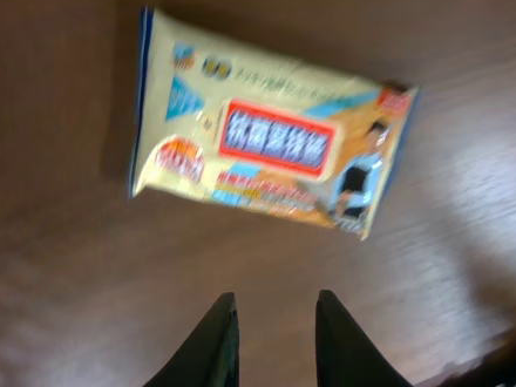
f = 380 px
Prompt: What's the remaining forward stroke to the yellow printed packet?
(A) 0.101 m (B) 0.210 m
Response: B

